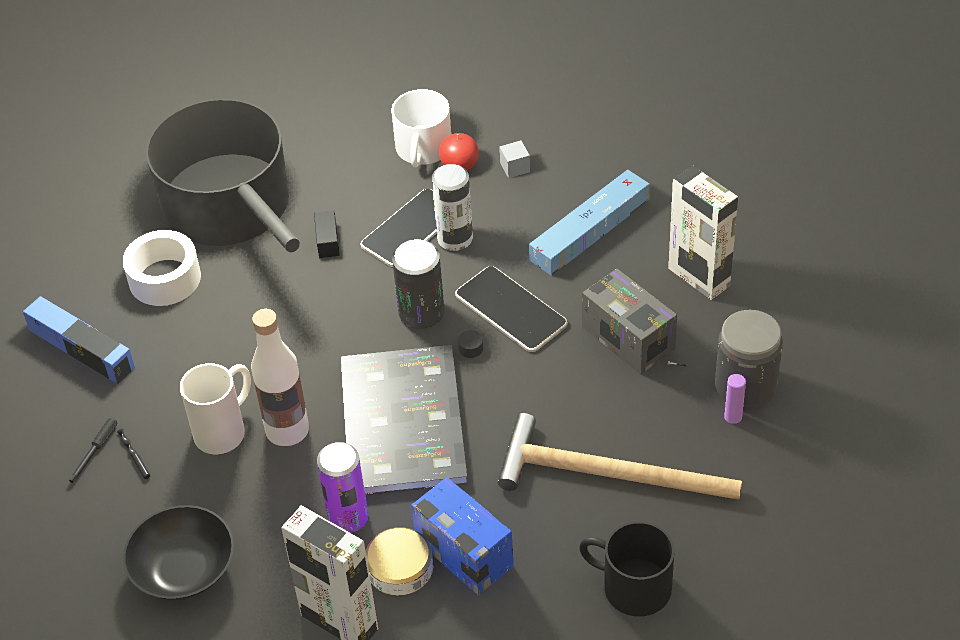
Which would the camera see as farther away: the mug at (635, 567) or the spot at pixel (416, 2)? The spot at pixel (416, 2).
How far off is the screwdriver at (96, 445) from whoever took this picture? Roughly 2.4 meters.
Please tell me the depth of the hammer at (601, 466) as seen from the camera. Roughly 2.4 meters.
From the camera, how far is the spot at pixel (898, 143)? Roughly 2.8 meters.
